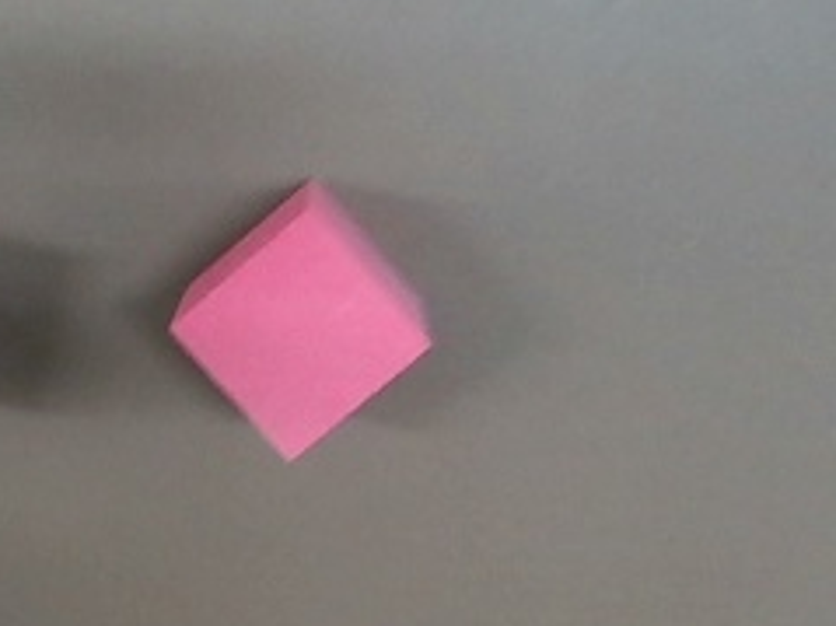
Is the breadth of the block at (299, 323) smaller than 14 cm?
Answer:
yes
